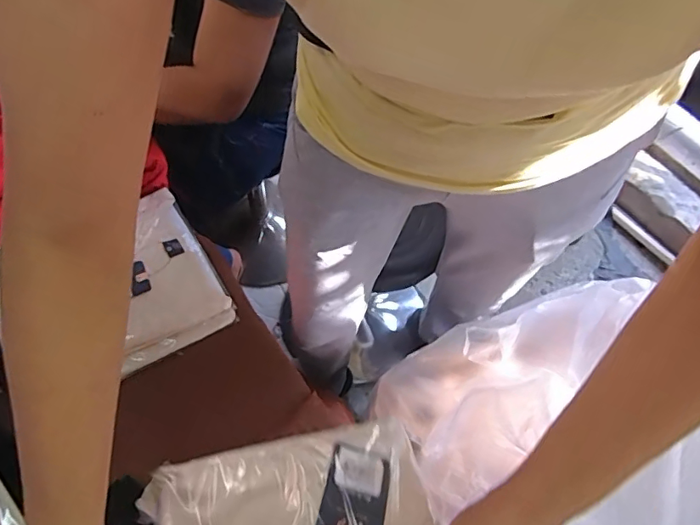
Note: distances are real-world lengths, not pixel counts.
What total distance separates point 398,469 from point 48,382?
259 millimetres

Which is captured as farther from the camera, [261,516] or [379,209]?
[379,209]

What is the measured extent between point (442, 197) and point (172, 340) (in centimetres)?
36.7

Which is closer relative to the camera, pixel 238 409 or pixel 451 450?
pixel 238 409

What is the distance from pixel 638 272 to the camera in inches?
58.15

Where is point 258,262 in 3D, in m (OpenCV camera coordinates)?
(-0.263, 0.001, 1.382)

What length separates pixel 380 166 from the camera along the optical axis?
1.745 feet

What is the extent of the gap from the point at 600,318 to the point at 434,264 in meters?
0.290

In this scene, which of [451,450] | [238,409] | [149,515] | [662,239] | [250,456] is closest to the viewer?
[250,456]

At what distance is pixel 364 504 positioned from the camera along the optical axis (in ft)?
1.180

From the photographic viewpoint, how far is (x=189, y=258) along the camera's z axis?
2.076 ft

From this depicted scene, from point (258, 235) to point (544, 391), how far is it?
0.907 meters

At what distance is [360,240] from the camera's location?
0.654 m

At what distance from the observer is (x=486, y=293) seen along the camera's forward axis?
78.0 centimetres

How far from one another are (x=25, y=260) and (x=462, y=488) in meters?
0.608

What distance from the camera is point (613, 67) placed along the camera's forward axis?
294 millimetres

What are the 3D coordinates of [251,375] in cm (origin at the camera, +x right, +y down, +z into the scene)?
(-12.3, 13.9, 59.5)

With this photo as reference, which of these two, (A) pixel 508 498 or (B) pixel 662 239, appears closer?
(A) pixel 508 498

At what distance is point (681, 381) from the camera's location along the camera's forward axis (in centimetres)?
32.3

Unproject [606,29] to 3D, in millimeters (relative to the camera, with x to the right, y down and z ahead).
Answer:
(120, -111, 265)

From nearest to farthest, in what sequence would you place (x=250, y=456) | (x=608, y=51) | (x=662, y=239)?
(x=608, y=51) → (x=250, y=456) → (x=662, y=239)

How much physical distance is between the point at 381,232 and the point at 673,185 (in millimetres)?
1212

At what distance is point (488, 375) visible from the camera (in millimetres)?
801
